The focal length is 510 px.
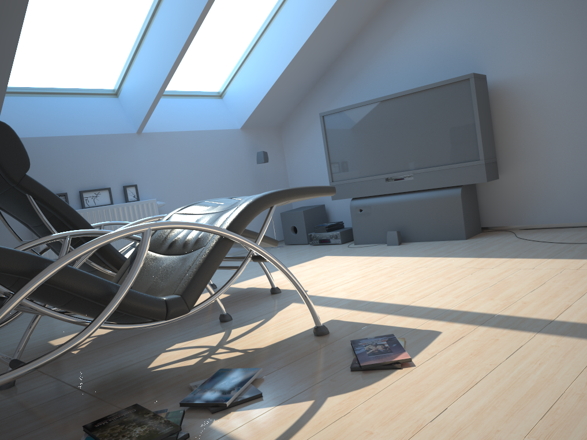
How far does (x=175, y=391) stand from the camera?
6.55ft

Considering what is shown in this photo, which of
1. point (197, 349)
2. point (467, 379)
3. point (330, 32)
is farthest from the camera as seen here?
point (330, 32)

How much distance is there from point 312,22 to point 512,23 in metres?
1.89

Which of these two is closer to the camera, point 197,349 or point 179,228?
point 179,228

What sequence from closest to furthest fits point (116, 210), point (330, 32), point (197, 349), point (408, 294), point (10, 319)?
point (10, 319), point (197, 349), point (408, 294), point (116, 210), point (330, 32)

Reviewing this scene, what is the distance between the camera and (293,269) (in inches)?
175

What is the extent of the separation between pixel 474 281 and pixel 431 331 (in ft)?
3.07

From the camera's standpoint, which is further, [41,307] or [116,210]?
[116,210]

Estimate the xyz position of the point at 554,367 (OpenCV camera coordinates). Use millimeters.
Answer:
(863, 488, 1692)

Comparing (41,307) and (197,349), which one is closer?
(41,307)

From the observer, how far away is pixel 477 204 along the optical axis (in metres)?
4.88

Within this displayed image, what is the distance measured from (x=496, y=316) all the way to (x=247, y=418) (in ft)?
4.17

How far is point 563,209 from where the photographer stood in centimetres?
445

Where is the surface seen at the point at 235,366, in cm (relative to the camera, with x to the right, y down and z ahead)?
(-25, 62, 218)

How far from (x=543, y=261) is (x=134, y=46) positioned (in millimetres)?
4103

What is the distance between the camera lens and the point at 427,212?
4833 mm

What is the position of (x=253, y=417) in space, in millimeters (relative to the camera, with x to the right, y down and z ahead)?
(-131, 642, 1659)

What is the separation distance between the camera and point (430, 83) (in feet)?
16.9

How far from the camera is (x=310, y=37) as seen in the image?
5285 millimetres

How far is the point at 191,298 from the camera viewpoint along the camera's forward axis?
78.9 inches

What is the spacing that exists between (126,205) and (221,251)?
3.24 meters

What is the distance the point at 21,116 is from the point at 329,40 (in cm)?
314

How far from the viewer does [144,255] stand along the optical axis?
1.82 metres
